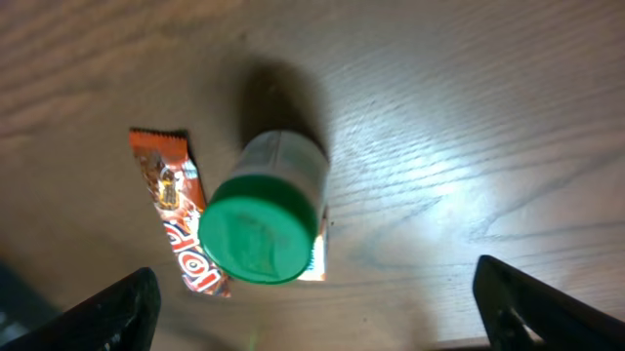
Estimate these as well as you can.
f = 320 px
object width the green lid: 6.1 centimetres
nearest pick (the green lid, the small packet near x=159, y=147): The green lid
